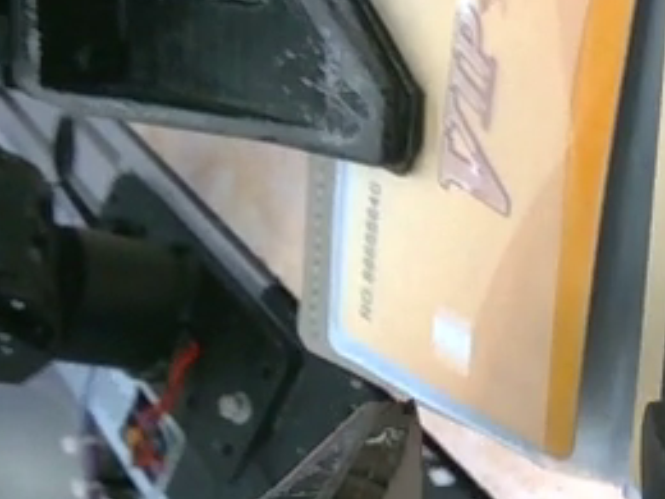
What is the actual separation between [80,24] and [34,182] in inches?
11.58

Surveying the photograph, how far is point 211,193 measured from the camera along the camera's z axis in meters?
0.58

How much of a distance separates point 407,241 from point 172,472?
0.39 meters

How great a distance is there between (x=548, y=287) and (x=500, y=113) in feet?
0.09

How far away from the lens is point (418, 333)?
18.1 centimetres

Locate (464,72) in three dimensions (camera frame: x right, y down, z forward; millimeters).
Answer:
(20, -26, 162)

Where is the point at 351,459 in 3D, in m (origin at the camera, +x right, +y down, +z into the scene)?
(0.002, 0.022, 0.117)

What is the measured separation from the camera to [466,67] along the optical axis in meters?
0.16

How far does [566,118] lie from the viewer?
0.480 feet

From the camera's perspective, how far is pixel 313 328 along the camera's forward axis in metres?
0.21

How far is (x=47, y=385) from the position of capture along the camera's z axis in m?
0.67

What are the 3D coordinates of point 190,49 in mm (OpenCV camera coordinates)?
(-24, -35, 205)

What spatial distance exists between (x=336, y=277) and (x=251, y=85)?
0.117 ft

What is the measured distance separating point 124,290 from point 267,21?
1.153 ft

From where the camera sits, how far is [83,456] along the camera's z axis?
60.2 centimetres

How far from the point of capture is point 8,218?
0.48 m

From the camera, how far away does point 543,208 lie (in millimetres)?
153
